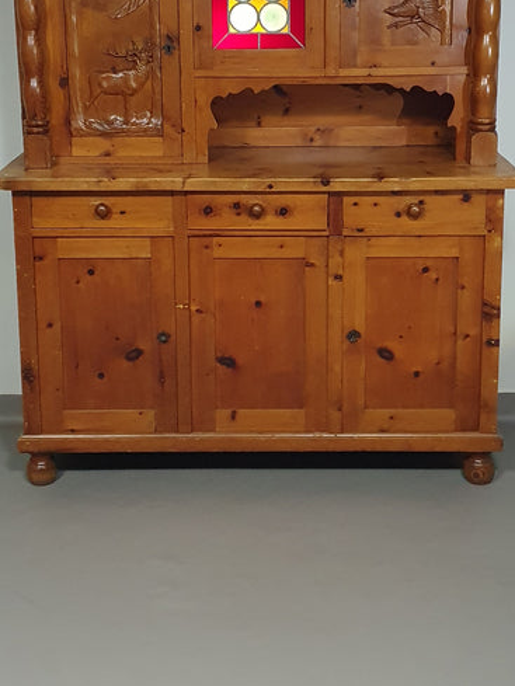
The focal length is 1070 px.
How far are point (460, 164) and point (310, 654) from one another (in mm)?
1531

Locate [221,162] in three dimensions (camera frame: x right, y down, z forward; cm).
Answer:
(-12, -59, 344)

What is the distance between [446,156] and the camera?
3475 millimetres

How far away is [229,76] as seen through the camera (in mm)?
3264

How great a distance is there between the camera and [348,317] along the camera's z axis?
3345mm

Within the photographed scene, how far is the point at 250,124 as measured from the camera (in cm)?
362

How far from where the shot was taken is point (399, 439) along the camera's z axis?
3.44 meters

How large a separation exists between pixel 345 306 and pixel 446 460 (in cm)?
69

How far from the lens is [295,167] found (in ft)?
11.0

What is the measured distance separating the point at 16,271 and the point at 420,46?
147 cm

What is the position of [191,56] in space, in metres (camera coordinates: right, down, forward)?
(-0.21, -0.89, 3.25)

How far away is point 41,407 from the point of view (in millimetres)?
3445

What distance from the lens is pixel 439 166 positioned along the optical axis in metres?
3.32

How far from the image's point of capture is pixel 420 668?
265 centimetres

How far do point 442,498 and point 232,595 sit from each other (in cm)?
82

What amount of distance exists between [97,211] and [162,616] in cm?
119

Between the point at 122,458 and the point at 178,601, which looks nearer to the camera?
the point at 178,601

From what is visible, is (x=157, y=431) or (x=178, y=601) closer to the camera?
(x=178, y=601)

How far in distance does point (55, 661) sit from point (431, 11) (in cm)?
216

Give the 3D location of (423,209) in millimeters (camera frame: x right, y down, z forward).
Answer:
(504, -407, 3228)
